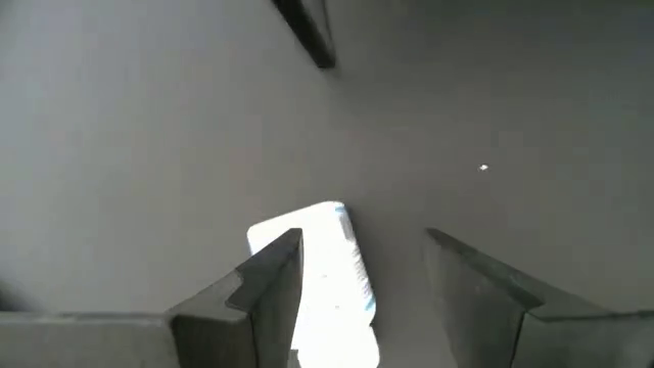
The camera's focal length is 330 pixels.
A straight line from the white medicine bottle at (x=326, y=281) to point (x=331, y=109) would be 10.6 centimetres long.
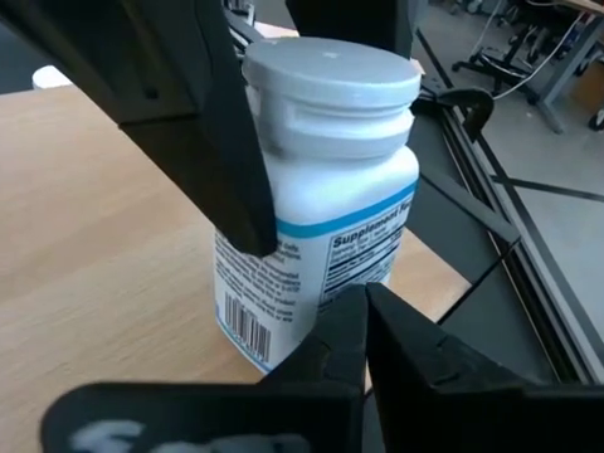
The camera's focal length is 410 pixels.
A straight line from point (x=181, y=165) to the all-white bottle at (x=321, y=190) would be 2.8 centimetres long.
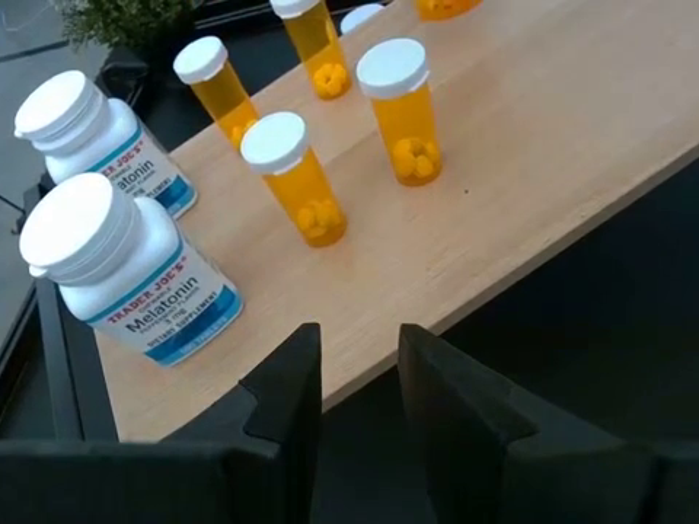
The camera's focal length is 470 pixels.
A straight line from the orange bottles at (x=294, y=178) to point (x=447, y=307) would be 7.8 centimetres long.
